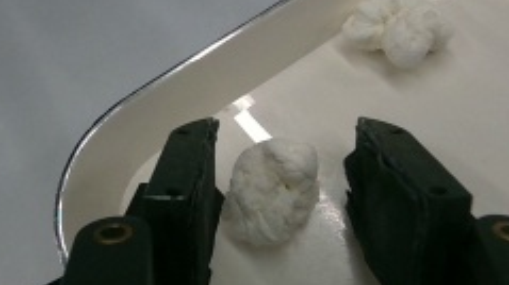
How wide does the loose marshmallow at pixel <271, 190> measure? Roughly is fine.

I'd put it at 21 mm.

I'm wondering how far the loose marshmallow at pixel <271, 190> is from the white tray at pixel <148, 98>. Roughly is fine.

Approximately 39 mm.

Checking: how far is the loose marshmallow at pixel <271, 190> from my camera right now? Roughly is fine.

Close to 106 mm.

